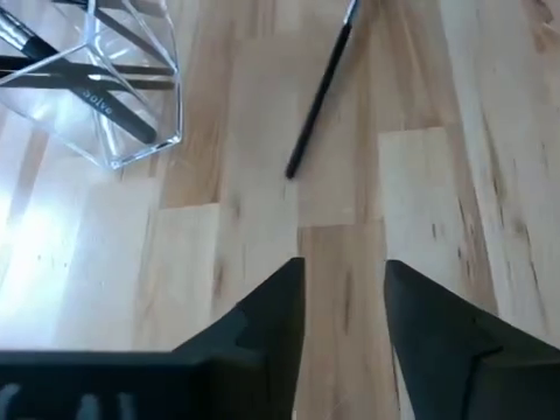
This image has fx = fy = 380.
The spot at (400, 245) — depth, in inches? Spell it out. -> seven inches
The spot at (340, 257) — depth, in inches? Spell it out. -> seven inches
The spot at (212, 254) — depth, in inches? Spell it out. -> eight inches
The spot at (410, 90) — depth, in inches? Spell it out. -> eight inches
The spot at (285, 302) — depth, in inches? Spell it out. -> three inches
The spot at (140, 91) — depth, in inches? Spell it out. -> nine inches
